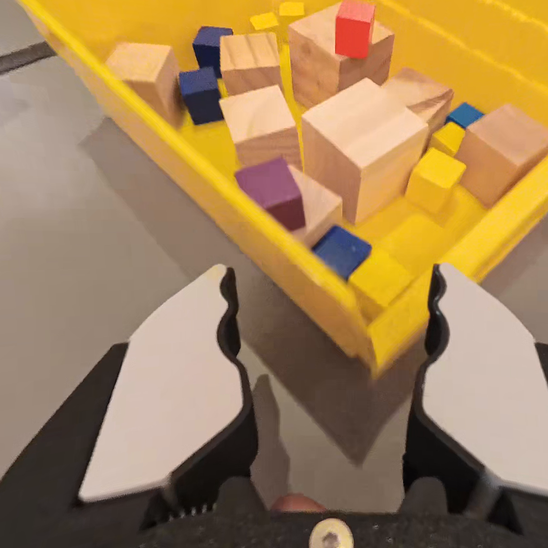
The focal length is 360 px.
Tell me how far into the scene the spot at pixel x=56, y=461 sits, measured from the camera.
The camera is 0.069 meters from the spot at pixel x=56, y=461.
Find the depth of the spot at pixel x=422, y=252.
It's roughly 0.211 meters from the lens.
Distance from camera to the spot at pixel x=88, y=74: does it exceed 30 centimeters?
no
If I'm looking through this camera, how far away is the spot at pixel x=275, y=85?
Roughly 0.236 meters.
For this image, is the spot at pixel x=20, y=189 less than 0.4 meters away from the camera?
yes
